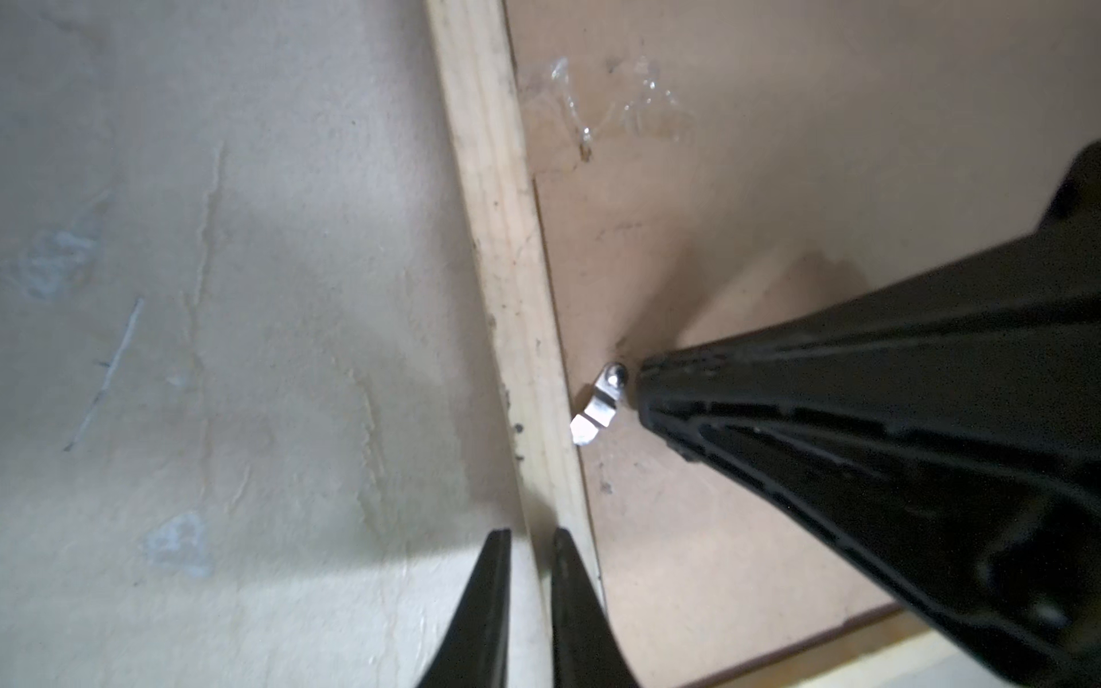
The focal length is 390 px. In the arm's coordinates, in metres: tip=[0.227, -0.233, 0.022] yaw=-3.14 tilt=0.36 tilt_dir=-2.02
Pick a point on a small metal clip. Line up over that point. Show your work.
Small metal clip: at (609, 385)
Where the gripper would land: (520, 523)
Gap right in the image ~ 0.024 m
Gap up in the image ~ 0.036 m
Image right, in the arm's axes = (cos(yaw), sin(yaw)) = (cos(-3.14), sin(-3.14)) = (-1.000, -0.002)
Image up, in the arm's axes = (-sin(yaw), cos(yaw)) = (0.002, -1.000)
Move = gap right * image right + gap up * image up = 0.024 * (-1.000, -0.002) + 0.036 * (0.002, -1.000) = (-0.024, -0.036) m
Goal = tip + move = (0.227, -0.233) + (-0.024, -0.036) = (0.203, -0.269) m
Distance to move = sqrt((-0.024)**2 + (-0.036)**2) = 0.043 m
Lined up to begin with (within 0.02 m)? 0.043 >= 0.02, so no
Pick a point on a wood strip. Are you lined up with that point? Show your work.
Wood strip: at (468, 22)
Where the gripper would land: (520, 523)
Gap right in the image ~ -0.012 m
Gap up in the image ~ 0.112 m
Image right, in the arm's axes = (cos(yaw), sin(yaw)) = (cos(-3.14), sin(-3.14)) = (-1.000, -0.002)
Image up, in the arm's axes = (-sin(yaw), cos(yaw)) = (0.002, -1.000)
Move = gap right * image right + gap up * image up = -0.012 * (-1.000, -0.002) + 0.112 * (0.002, -1.000) = (0.012, -0.112) m
Goal = tip + move = (0.227, -0.233) + (0.012, -0.112) = (0.239, -0.345) m
Distance to move = sqrt(0.012**2 + (-0.112)**2) = 0.113 m
Lined up (within 0.02 m)? 0.113 >= 0.02, so no
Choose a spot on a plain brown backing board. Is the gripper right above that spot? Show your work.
Plain brown backing board: at (885, 130)
Where the gripper would land: (520, 523)
Gap right in the image ~ 0.099 m
Gap up in the image ~ 0.100 m
Image right, in the arm's axes = (cos(yaw), sin(yaw)) = (cos(-3.14), sin(-3.14)) = (-1.000, -0.002)
Image up, in the arm's axes = (-sin(yaw), cos(yaw)) = (0.002, -1.000)
Move = gap right * image right + gap up * image up = 0.099 * (-1.000, -0.002) + 0.100 * (0.002, -1.000) = (-0.099, -0.100) m
Goal = tip + move = (0.227, -0.233) + (-0.099, -0.100) = (0.128, -0.333) m
Distance to move = sqrt((-0.099)**2 + (-0.100)**2) = 0.141 m
Lined up (within 0.02 m)? 0.141 >= 0.02, so no
